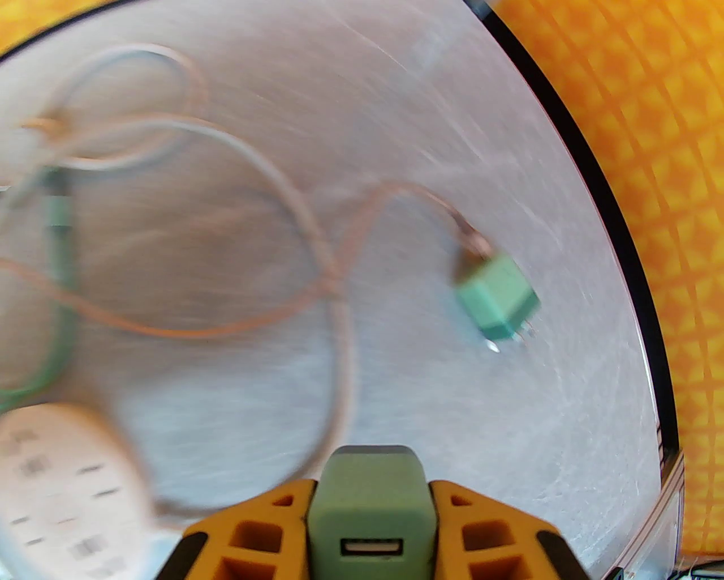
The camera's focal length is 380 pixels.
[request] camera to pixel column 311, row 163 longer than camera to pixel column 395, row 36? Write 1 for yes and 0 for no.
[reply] 0
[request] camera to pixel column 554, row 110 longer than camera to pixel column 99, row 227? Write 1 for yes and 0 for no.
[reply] 1
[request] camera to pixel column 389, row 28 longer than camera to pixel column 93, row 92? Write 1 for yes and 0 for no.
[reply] 1
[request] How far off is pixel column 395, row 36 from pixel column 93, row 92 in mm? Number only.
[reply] 254
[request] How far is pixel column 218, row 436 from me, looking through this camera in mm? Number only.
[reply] 173
